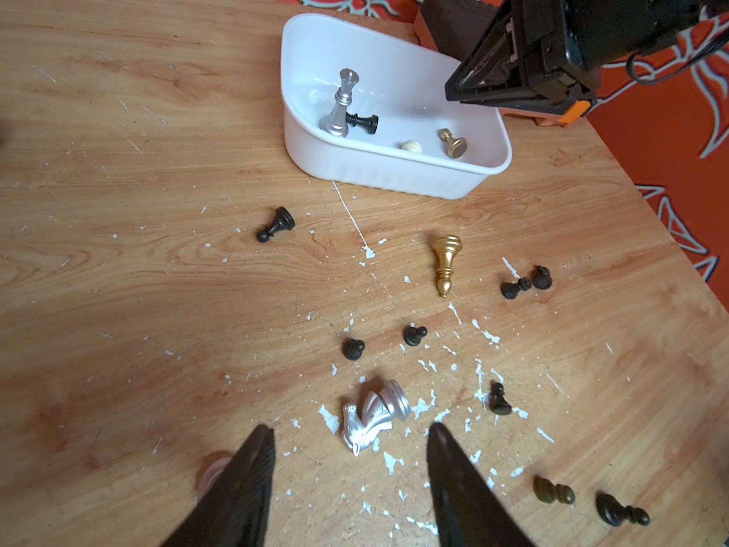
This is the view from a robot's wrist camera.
3D dist the spot at (x=209, y=170) to the spot at (x=355, y=314) (cm): 17.8
3D dist the spot at (x=55, y=185) to the spot at (x=89, y=459) (cm): 18.4
3D dist the spot at (x=418, y=258) to the spot at (x=528, y=46) (cm): 17.8
the spot at (x=89, y=459) range from camera (cm): 17.0
the spot at (x=528, y=46) z distance from camera (cm): 22.5
the spot at (x=233, y=409) camera range (cm): 20.6
the spot at (x=209, y=170) camera distance (cm): 26.7
